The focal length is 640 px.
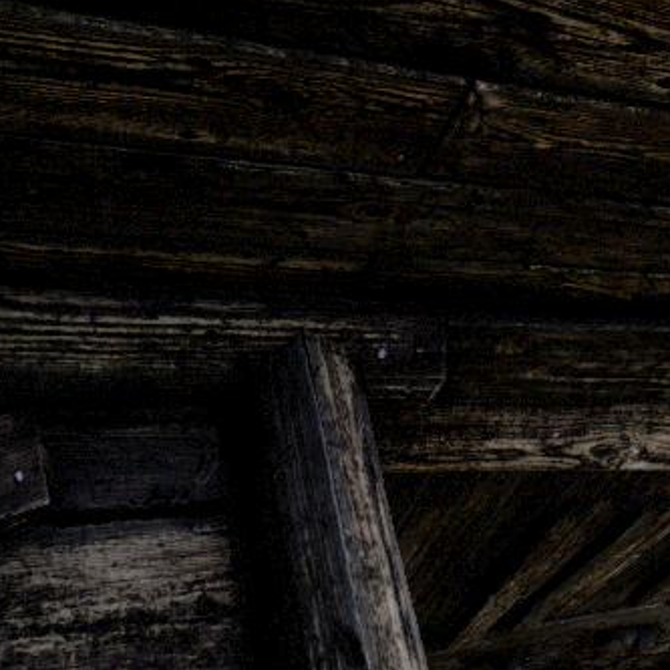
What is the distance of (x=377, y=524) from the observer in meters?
1.69

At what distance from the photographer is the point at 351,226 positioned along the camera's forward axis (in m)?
1.64

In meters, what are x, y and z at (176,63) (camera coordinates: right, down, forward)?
(-0.30, -0.51, 1.13)

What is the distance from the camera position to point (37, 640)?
1.49 meters

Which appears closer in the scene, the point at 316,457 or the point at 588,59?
the point at 588,59

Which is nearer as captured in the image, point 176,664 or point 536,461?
point 176,664

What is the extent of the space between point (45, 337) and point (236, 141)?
72cm

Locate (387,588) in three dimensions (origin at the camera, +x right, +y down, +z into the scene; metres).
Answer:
(0.12, 0.57, 1.62)

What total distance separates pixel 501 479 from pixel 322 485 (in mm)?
1556

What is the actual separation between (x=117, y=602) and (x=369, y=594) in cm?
58

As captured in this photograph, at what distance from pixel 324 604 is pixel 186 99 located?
1.15 m

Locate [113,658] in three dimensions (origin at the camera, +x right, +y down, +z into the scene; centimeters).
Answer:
(-50, 70, 153)

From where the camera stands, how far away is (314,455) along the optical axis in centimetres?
170

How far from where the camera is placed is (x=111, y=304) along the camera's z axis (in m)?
1.65

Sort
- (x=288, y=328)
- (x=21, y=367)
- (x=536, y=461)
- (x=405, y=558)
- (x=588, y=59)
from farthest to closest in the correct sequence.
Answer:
(x=405, y=558)
(x=536, y=461)
(x=288, y=328)
(x=21, y=367)
(x=588, y=59)

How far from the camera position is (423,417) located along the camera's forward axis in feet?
7.82

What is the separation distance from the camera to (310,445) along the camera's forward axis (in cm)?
171

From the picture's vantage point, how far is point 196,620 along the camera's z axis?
1.62 meters

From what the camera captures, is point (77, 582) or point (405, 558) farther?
point (405, 558)

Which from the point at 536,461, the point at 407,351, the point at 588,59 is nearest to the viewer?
the point at 588,59

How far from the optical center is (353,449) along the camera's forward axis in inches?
69.1

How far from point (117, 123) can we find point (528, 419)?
6.21ft

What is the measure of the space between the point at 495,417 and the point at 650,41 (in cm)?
150
